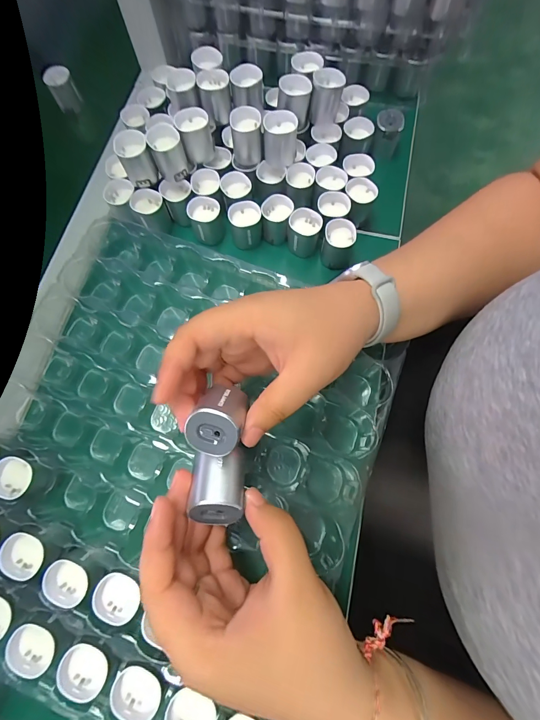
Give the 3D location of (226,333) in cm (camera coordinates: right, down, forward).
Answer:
(-2.4, -1.4, 18.6)

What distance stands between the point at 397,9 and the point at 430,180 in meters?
1.085

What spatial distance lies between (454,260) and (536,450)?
5.54 inches

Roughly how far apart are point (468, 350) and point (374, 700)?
19.1cm

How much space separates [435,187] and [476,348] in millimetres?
1364

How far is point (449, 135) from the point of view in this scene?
4.419 ft

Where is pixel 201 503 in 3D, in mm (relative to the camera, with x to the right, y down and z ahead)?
(-35, 73, 173)

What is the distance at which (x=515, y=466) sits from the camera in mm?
163

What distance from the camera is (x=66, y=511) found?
251 mm

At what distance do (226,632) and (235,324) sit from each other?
14.7 centimetres

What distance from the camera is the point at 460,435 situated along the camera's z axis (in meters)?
0.190

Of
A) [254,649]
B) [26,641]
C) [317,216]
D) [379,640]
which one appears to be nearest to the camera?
[254,649]

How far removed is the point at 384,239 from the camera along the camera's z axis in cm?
34.6

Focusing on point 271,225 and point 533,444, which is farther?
point 271,225

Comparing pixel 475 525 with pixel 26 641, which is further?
pixel 26 641

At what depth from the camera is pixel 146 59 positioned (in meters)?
0.401

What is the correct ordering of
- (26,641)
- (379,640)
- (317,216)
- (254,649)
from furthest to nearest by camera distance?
1. (317,216)
2. (26,641)
3. (379,640)
4. (254,649)

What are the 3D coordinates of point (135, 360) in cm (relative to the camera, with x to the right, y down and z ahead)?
(-12.4, 0.1, 31.2)

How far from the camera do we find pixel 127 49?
1.302 feet

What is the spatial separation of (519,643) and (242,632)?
12.3 cm

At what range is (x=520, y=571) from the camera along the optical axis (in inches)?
6.07

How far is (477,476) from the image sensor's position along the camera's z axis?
0.578 feet

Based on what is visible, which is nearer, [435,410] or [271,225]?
[435,410]
